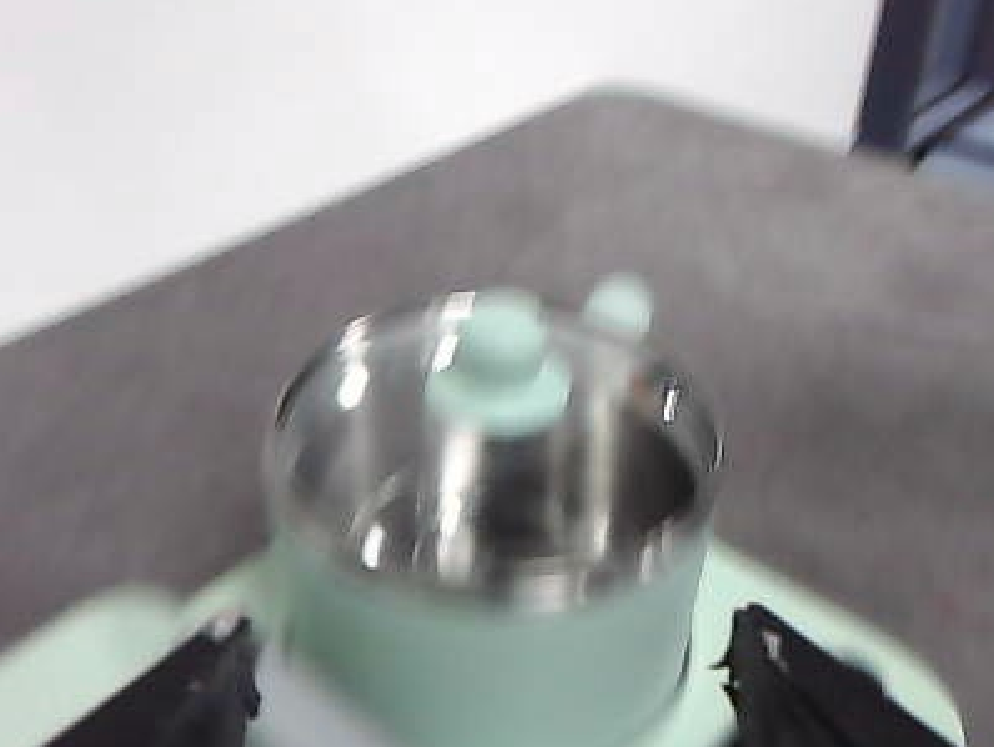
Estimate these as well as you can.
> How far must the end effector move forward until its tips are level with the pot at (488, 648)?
That'd be 0.185 metres.
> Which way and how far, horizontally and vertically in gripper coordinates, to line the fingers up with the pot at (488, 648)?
You'd move 0.003 metres to the left and 0.125 metres down.
